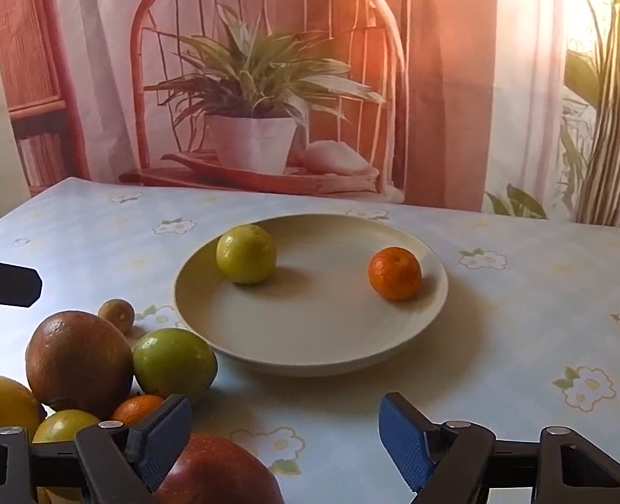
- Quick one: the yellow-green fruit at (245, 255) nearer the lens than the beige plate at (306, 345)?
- no
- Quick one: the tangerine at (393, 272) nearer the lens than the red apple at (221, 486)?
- no
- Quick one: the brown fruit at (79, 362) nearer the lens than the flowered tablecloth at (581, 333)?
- yes
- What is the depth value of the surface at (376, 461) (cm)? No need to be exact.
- 22 cm
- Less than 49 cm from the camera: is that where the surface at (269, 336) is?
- yes
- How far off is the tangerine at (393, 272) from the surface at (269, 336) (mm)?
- 97 mm
